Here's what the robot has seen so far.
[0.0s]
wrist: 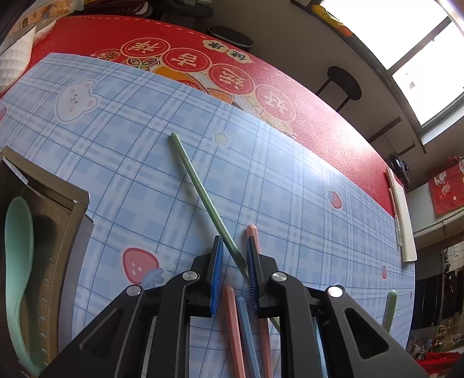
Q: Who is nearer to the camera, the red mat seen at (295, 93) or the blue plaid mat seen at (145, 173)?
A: The blue plaid mat
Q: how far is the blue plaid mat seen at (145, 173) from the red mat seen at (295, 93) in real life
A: 297 millimeters
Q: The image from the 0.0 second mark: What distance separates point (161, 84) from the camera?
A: 170 millimeters
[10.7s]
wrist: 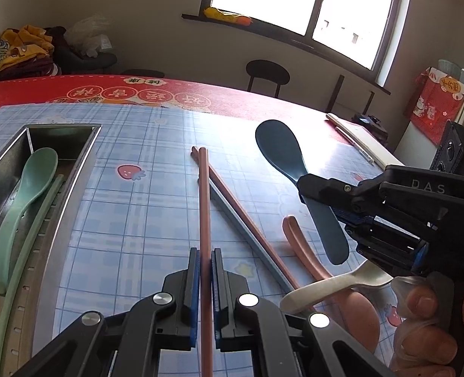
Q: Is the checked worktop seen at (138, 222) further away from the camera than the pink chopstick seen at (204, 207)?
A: Yes
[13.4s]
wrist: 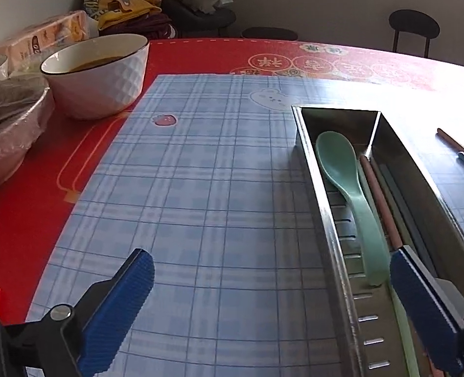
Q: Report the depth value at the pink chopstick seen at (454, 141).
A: 285 millimeters
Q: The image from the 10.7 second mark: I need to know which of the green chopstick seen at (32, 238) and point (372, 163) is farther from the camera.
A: Point (372, 163)
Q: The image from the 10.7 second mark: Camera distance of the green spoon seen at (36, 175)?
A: 156 millimeters
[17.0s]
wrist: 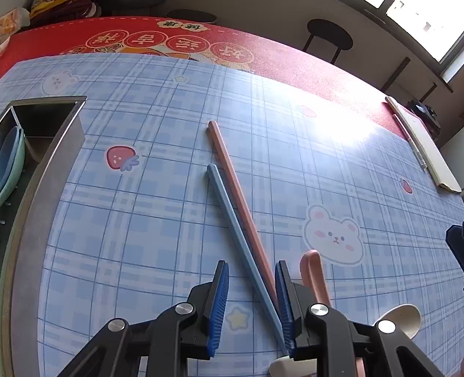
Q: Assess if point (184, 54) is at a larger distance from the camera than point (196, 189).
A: Yes
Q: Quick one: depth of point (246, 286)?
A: 137 millimeters
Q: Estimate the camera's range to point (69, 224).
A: 126 millimeters
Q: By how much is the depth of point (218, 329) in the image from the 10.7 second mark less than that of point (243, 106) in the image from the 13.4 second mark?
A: 281 millimeters
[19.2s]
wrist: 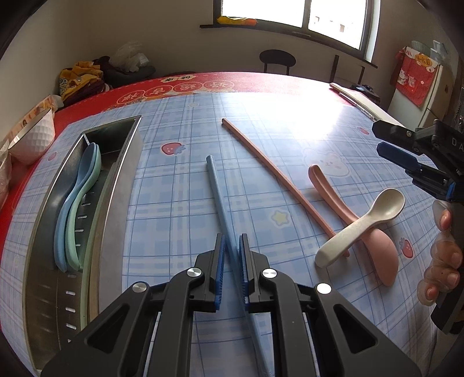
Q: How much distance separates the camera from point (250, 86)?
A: 362 millimeters
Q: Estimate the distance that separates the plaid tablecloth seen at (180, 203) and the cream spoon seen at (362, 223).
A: 162 millimeters
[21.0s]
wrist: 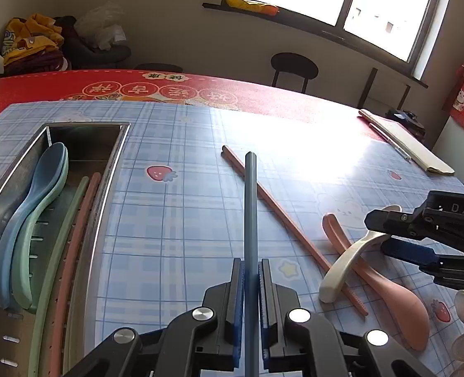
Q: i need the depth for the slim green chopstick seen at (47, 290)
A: 119 millimeters
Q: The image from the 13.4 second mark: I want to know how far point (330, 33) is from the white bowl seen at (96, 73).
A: 1181 millimeters
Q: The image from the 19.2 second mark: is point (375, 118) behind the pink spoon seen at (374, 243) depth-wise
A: Yes
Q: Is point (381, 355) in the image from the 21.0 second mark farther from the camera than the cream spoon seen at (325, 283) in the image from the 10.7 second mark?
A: No
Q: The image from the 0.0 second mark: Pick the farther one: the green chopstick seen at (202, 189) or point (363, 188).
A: Point (363, 188)
